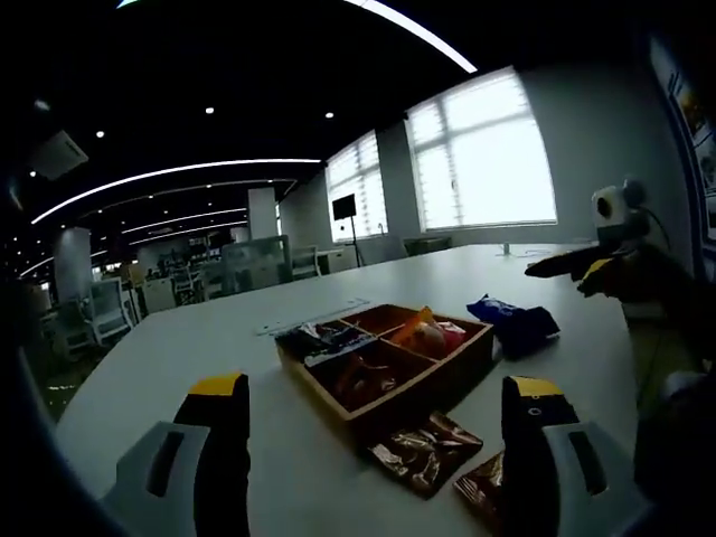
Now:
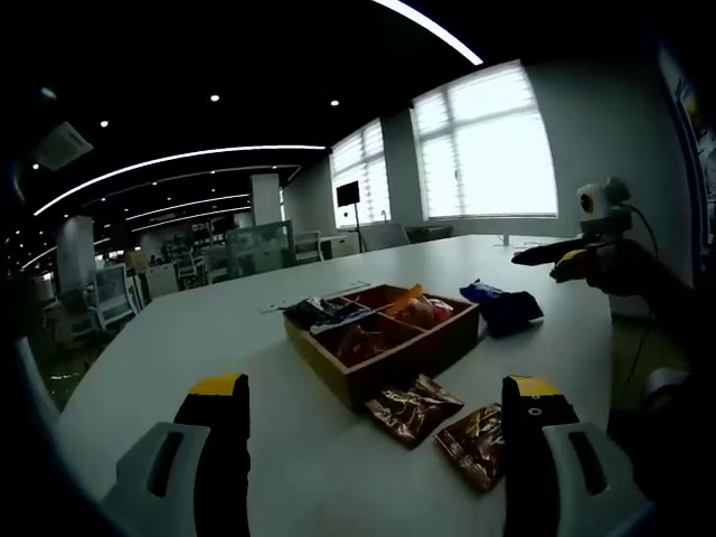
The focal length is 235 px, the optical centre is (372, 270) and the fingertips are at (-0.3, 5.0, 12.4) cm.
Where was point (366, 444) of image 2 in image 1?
[375, 494]
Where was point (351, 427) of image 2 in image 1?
[357, 475]
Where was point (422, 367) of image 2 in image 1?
[434, 403]
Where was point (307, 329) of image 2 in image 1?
[301, 361]
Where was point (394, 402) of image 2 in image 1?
[404, 448]
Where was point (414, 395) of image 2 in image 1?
[427, 438]
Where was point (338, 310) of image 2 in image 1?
[336, 336]
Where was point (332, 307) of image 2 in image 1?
[330, 332]
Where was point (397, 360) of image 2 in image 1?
[406, 398]
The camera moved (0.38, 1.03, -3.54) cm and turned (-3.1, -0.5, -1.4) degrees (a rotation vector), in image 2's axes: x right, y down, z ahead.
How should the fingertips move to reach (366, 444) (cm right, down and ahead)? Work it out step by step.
Match in image 1: (375, 494)
Lens distortion: too large to triangulate
Depth ≈ 14.8 cm
Right of the camera ≈ -0.5 cm
Down from the camera ≈ 13.8 cm
Offset = (right, down, depth) − fingertips = (-0.5, 13.8, 14.8) − (-0.3, 5.0, 12.4) = (-0.2, 8.8, 2.4) cm
Between the fingers? no
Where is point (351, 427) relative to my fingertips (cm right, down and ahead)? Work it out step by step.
Match in image 1: (357, 475)
Lens distortion: too large to triangulate
Depth ≈ 16.8 cm
Right of the camera ≈ -1.8 cm
Down from the camera ≈ 13.5 cm
Offset = (right, down, depth) − fingertips = (-1.8, 13.5, 16.8) − (-0.3, 5.0, 12.4) = (-1.5, 8.5, 4.4) cm
Between the fingers? no
